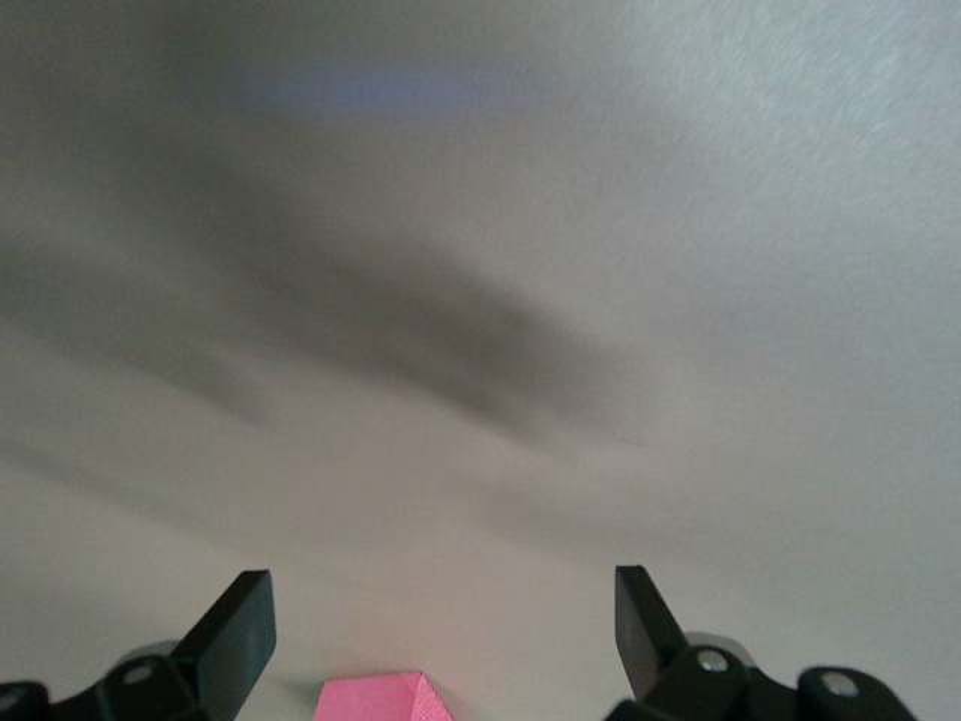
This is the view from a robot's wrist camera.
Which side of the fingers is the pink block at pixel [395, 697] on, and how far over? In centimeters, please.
left: 3cm
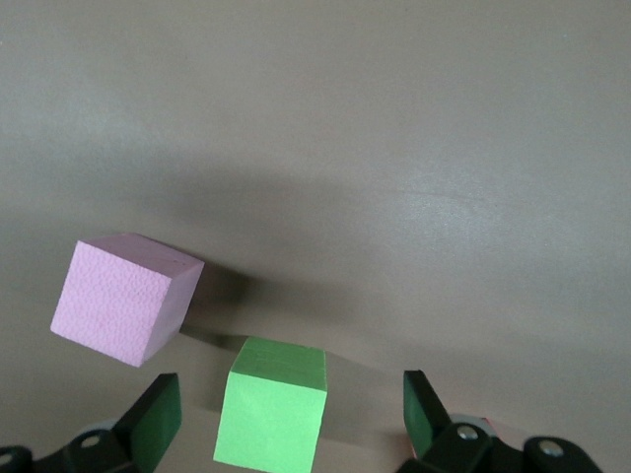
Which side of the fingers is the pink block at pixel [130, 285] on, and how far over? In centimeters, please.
left: 10cm
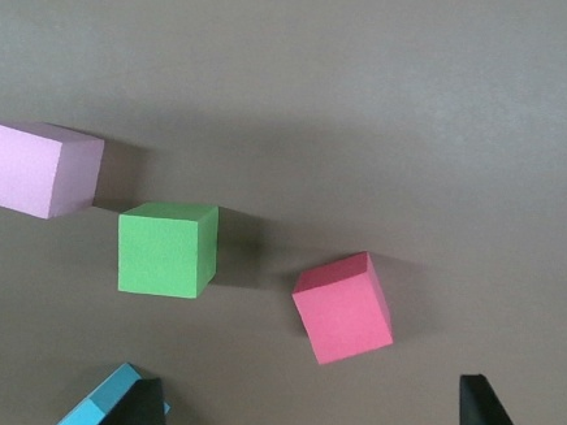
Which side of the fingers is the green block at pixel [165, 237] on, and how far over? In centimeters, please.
left: 12cm
